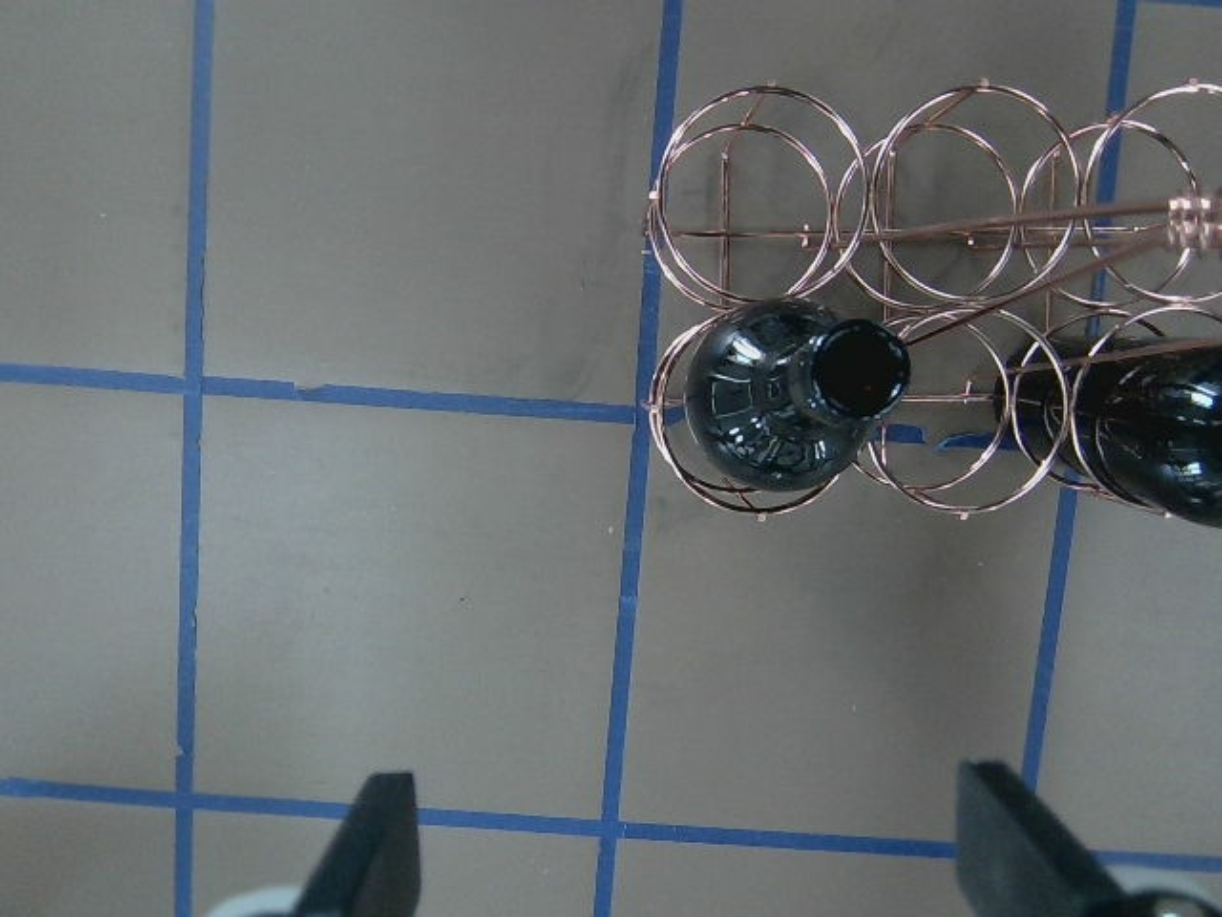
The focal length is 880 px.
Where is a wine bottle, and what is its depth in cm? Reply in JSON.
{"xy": [791, 383], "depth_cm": 25.0}
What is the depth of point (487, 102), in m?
0.463
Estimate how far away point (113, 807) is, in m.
0.508
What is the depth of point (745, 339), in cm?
31.5
